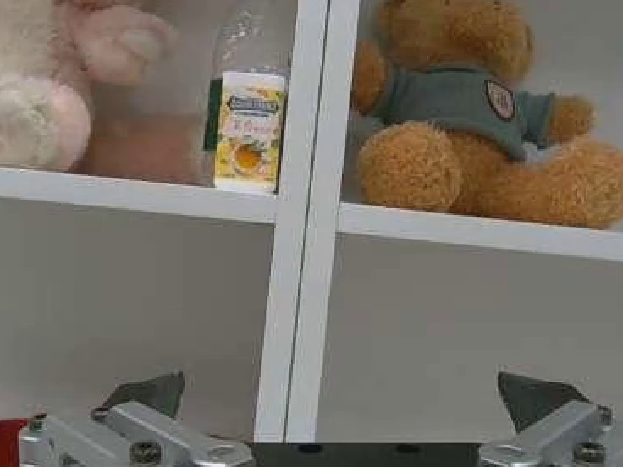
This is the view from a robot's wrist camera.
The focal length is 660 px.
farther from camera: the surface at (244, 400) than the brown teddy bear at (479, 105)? yes
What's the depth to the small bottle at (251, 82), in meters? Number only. 0.437
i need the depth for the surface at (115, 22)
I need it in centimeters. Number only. 50.2
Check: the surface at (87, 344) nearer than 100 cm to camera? yes
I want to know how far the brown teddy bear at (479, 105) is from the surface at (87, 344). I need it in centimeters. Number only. 42.1
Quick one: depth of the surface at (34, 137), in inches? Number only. 16.3
